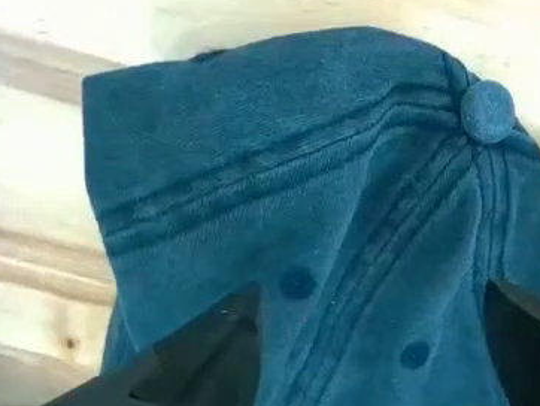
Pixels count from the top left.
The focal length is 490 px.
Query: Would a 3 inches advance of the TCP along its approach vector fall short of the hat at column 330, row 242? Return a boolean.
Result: false
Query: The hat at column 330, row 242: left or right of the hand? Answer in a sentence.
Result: To bring the tool in line with the hat at column 330, row 242, nudge it left.
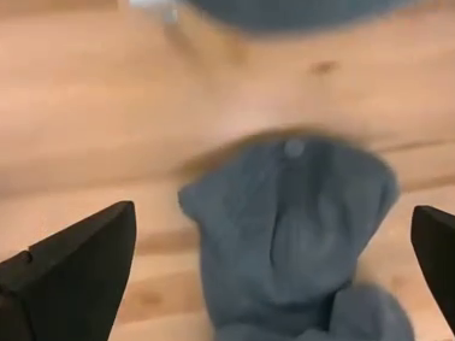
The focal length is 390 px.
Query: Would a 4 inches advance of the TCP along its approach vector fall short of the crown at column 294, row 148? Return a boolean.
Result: true
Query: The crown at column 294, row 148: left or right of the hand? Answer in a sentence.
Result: To bring the tool in line with the crown at column 294, row 148, nudge it right.
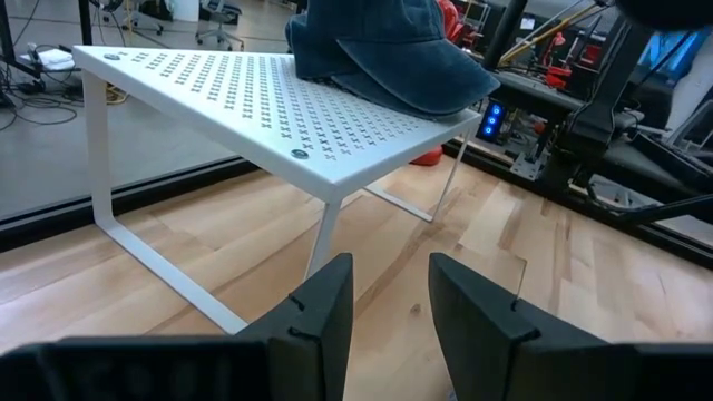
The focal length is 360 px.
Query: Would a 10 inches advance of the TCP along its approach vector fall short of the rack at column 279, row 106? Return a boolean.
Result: false
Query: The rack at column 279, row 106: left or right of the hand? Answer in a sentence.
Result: To bring the tool in line with the rack at column 279, row 106, nudge it left.
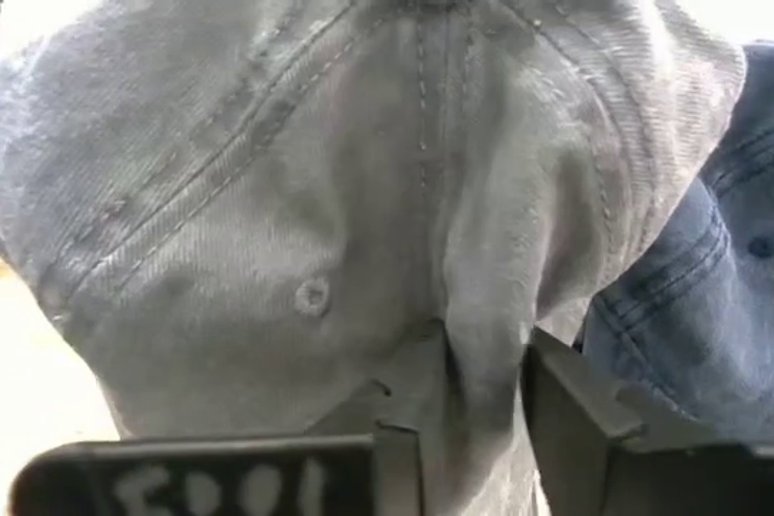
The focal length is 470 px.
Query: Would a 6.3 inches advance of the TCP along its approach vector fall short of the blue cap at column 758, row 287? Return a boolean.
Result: false
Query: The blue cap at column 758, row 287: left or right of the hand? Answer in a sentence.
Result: To bring the tool in line with the blue cap at column 758, row 287, nudge it right.
